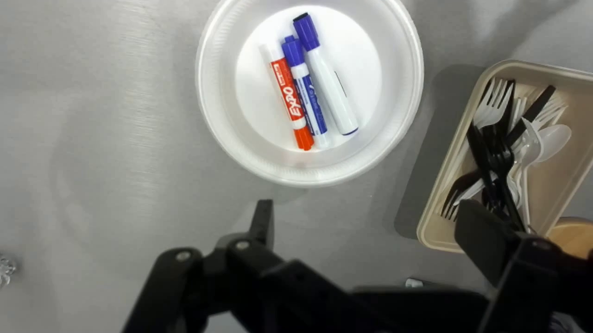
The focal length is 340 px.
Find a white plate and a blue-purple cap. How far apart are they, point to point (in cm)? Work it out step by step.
White plate: at (305, 173), depth ≈ 38.5 cm
Blue-purple cap: at (307, 32), depth ≈ 32.3 cm
Difference in the image plane ≈ 13.5 cm
Depth difference = 38.5 - 32.3 = 6.2 cm
Distance = √(difference in the image plane² + depth difference²) = √(13.5² + 6.2²) = 14.9 cm
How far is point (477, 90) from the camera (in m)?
0.32
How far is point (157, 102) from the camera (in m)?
0.37
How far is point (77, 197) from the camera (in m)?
0.42
